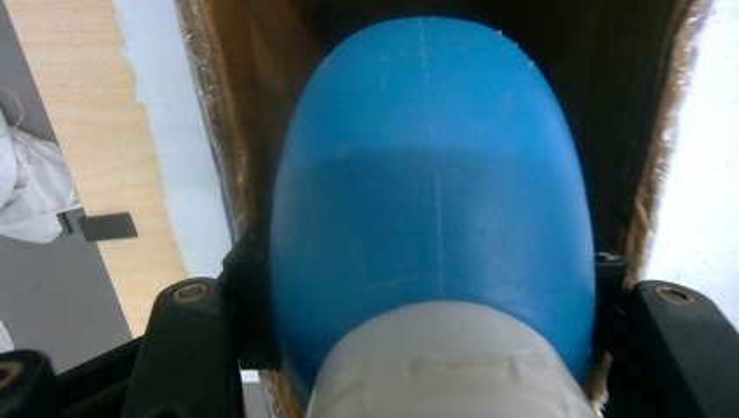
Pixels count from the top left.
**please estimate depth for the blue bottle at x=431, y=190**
6.7 cm

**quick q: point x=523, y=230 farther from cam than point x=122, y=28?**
no

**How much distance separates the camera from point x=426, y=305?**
6.5 cm

